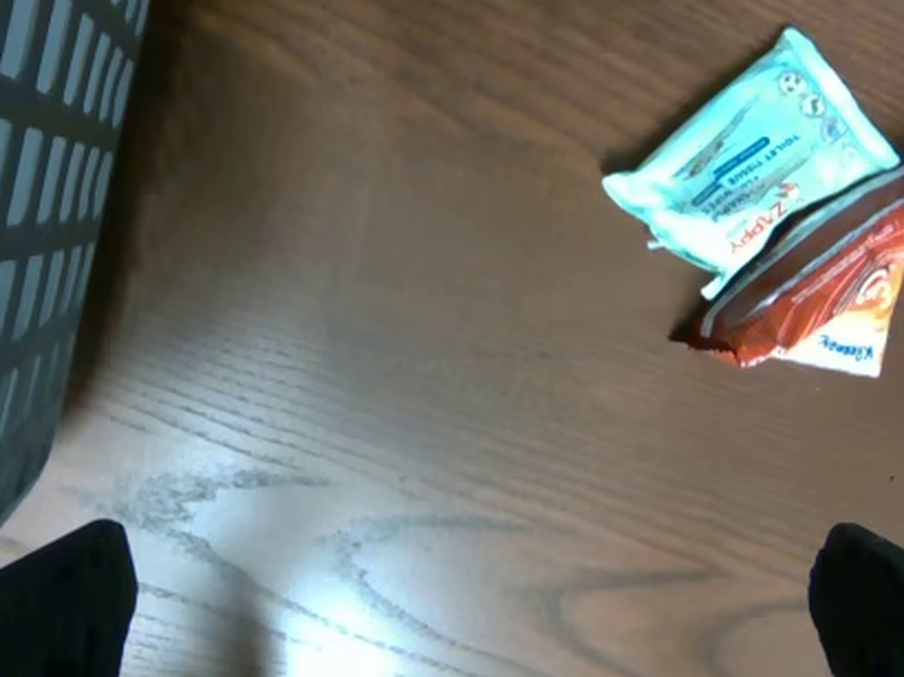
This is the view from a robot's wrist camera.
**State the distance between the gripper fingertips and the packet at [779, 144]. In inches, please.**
12.1 in.

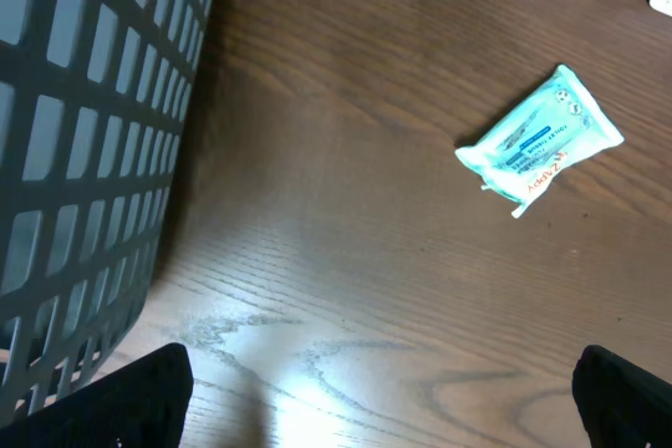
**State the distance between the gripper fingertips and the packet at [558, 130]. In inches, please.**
12.2 in.

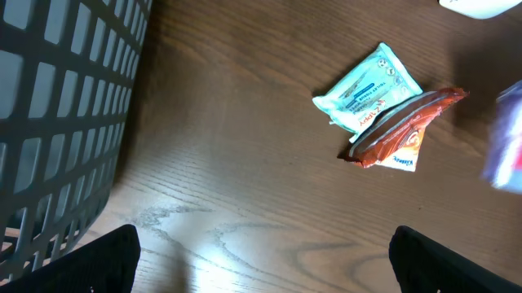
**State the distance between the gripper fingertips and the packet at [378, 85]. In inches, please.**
12.0 in.

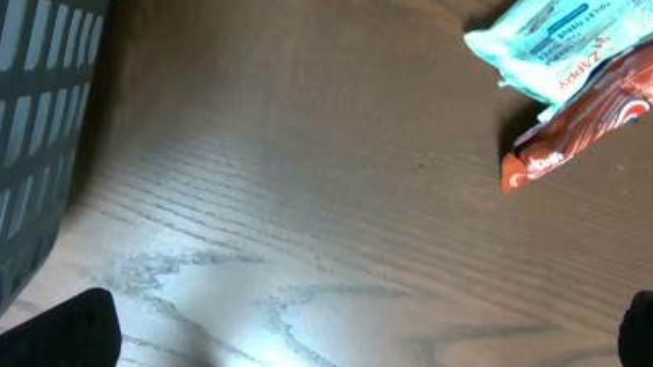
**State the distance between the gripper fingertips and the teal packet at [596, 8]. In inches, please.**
12.1 in.

